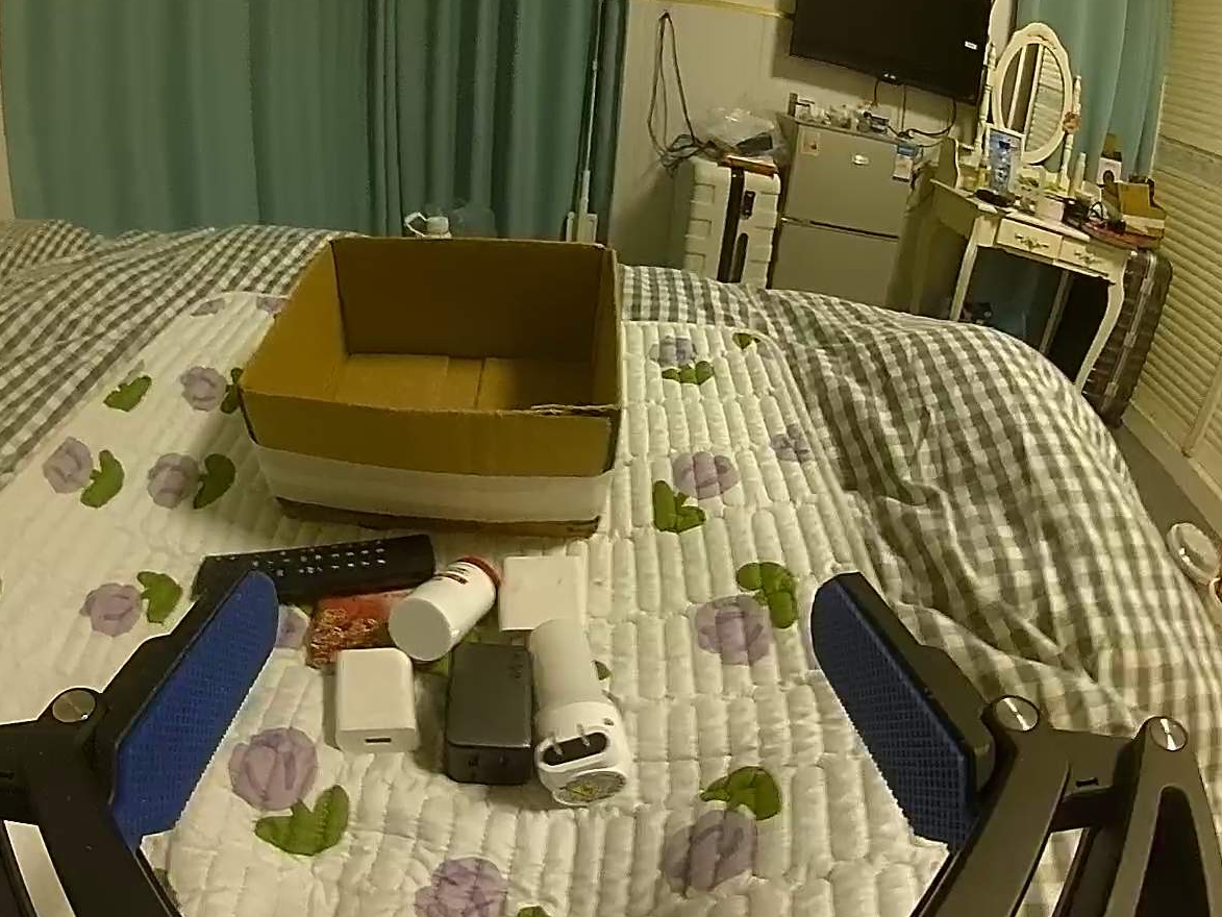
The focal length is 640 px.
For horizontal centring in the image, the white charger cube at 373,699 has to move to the right.
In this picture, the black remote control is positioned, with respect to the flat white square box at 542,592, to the left.
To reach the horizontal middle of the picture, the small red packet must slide right.
